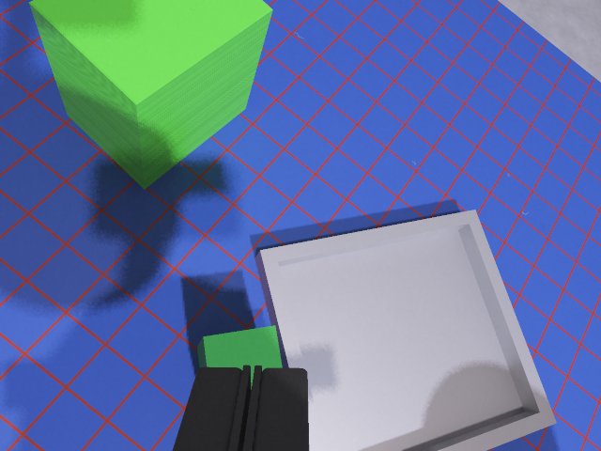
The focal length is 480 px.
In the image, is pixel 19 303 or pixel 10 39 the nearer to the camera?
pixel 19 303

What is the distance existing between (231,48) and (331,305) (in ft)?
0.423

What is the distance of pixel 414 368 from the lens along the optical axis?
24.2cm

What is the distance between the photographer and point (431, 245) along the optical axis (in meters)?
0.268

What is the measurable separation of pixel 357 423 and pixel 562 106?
260 millimetres

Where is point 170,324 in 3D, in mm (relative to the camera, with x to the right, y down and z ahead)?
(-60, 46, 222)

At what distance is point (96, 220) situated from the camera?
0.751 ft

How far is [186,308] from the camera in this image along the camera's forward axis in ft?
0.742

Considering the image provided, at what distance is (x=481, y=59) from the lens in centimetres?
33.2

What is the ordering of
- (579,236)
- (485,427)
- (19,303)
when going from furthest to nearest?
(579,236) > (485,427) > (19,303)

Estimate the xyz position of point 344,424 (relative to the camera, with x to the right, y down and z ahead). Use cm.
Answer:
(2.0, 9.2, 22.4)

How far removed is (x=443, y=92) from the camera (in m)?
0.313

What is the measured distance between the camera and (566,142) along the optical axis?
326 mm

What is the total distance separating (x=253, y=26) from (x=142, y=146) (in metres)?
0.067

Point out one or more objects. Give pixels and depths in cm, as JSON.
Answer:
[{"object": "tray", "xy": [404, 338], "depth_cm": 24.6}, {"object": "block", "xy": [152, 71], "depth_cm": 17.6}]

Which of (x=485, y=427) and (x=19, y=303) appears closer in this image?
(x=19, y=303)

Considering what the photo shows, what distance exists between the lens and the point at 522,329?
26.9 cm

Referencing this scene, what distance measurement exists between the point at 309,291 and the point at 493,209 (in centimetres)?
13.0
